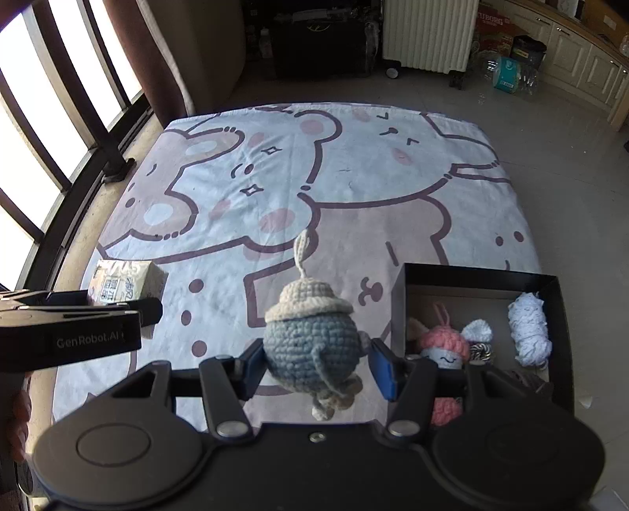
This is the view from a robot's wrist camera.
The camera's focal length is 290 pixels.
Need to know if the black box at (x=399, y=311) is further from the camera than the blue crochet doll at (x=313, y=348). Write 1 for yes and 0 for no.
1
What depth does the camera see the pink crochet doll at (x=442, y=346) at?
252 mm
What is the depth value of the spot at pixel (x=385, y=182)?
422 mm
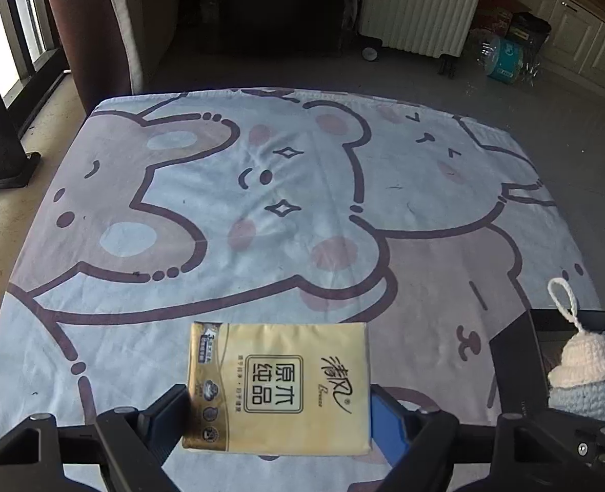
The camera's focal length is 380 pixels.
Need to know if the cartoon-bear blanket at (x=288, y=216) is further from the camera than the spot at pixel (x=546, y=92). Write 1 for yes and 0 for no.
0
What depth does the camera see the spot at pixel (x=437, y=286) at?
377 mm
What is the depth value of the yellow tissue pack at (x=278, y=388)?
132 mm
